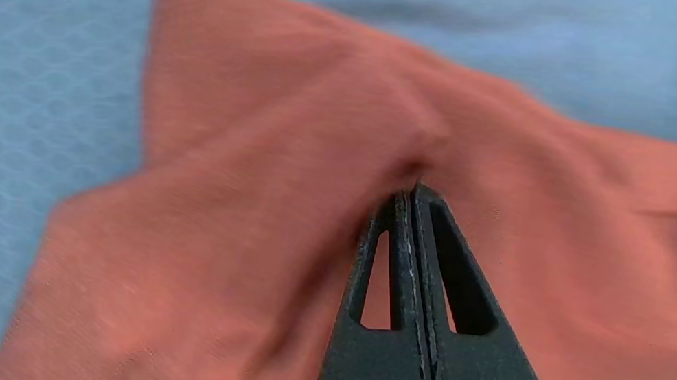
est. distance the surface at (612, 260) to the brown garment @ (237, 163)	13 cm
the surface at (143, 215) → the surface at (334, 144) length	6 cm
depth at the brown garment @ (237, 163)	14 cm
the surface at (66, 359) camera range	13 cm
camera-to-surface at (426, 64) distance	15 cm
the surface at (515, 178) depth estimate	15 cm
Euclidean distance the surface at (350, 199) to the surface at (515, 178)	6 cm
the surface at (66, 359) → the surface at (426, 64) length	14 cm
